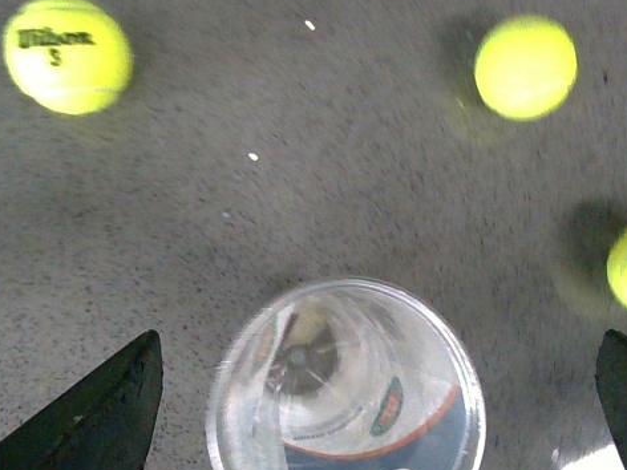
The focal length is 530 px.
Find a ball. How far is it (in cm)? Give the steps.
Pixel: (65, 51)
Endpoints: (36, 99), (98, 8)
Apparent size = sqrt((98 - 36)^2 + (99 - 8)^2) = 110 px
Real size ≈ 6.4 cm
Distance = focal length * real size / apparent size = 530 * 6.4 / 110 = 30.8 cm
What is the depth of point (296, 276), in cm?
35.5
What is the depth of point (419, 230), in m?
0.37
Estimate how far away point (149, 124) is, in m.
0.36
